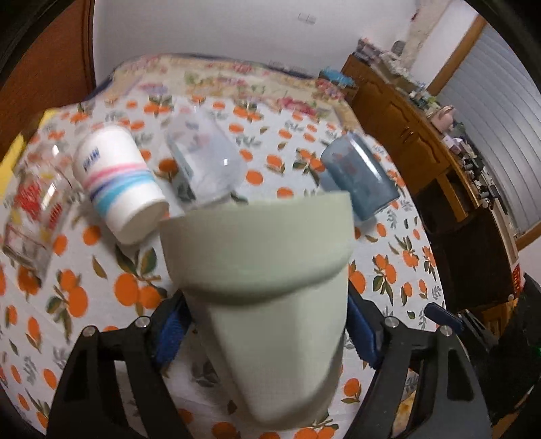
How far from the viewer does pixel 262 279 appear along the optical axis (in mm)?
63

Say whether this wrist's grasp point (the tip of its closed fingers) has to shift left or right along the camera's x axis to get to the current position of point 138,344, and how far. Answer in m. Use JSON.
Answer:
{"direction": "left", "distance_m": 0.051}

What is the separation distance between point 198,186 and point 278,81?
1127 mm

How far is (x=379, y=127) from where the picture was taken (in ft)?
4.461

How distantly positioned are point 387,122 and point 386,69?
0.509 metres

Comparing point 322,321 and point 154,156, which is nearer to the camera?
point 322,321

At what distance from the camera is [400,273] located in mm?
238

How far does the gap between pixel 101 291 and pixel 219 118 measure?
0.839 feet

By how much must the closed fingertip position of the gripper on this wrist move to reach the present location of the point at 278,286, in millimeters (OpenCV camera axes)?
(3, -15, -66)

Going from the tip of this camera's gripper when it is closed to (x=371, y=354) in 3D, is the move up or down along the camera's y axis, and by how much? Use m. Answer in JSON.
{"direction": "down", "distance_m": 0.018}

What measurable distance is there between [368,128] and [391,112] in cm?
27.1

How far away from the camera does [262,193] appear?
0.221 meters

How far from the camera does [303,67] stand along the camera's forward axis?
1.674 metres

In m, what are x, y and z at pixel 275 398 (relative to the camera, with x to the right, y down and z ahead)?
(0.003, 0.081, 0.072)

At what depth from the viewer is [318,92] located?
103.8 centimetres

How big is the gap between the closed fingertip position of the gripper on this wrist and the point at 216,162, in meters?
0.099

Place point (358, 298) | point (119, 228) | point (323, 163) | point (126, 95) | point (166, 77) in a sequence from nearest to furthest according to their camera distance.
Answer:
point (358, 298) → point (119, 228) → point (323, 163) → point (126, 95) → point (166, 77)

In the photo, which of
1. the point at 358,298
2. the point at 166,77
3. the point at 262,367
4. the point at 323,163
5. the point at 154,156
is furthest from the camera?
the point at 166,77

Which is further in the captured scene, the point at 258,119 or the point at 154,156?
the point at 258,119

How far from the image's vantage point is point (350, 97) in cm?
153.6

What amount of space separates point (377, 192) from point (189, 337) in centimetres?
23.3

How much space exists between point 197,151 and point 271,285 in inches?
5.55

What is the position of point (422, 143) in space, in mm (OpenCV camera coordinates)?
(1028, -541, 1031)

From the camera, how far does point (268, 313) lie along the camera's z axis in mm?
68

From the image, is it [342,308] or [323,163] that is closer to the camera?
[342,308]

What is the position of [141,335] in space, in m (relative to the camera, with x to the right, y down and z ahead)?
(-0.052, 0.045, 0.064)

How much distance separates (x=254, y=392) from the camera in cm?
7.2
